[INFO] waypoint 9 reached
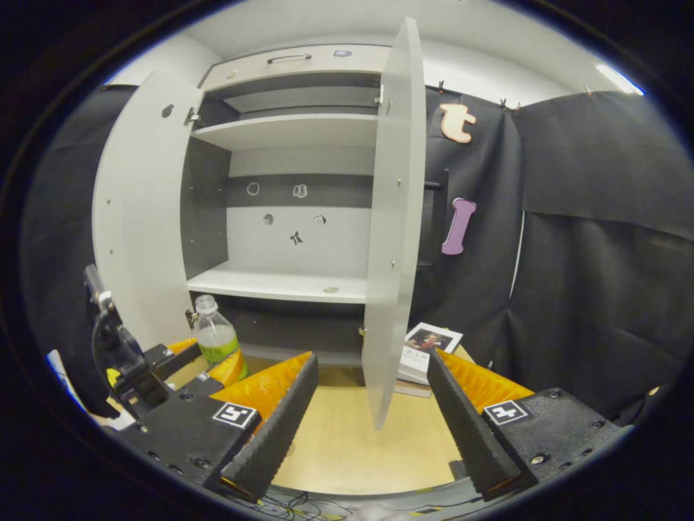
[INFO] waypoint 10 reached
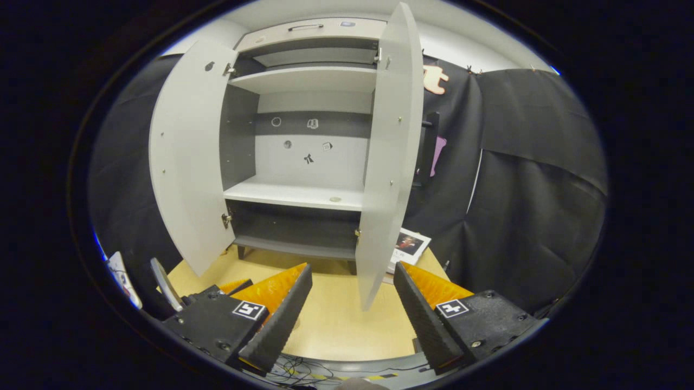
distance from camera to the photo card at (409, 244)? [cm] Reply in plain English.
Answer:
Estimated at 66.9 cm.
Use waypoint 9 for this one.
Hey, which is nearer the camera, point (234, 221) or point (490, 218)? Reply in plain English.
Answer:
The nearer one is point (234, 221).
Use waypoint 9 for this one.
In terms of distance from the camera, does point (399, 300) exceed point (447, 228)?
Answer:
No
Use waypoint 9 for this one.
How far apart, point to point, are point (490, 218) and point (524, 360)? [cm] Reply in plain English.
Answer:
It's about 81.2 cm.
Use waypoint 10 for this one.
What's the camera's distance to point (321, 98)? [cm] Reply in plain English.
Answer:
Point (321, 98) sits about 57.0 cm away.
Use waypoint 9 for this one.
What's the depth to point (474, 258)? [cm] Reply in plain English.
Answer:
The depth is 97.2 cm.
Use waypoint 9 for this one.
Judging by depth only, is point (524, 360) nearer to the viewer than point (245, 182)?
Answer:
No
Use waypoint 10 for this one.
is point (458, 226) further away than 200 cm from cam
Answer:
No
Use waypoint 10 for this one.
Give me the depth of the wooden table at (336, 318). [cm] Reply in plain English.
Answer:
Roughly 42.6 cm.
